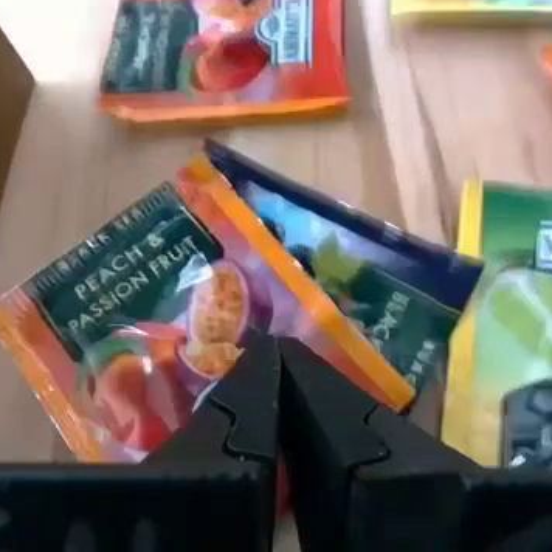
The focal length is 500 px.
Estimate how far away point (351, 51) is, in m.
0.153
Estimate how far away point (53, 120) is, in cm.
16.2
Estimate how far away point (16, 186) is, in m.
0.153
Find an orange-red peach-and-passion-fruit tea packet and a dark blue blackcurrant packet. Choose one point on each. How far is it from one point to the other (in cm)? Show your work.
Orange-red peach-and-passion-fruit tea packet: pixel (131, 321), depth ~ 11.7 cm
Dark blue blackcurrant packet: pixel (399, 282), depth ~ 11.5 cm
Difference in the image plane ~ 6.2 cm
Depth difference = 11.7 - 11.5 = 0.2 cm
Total distance = sqrt(difference in the image plane**2 + depth difference**2) = sqrt(6.2**2 + 0.2**2) = 6.2 cm
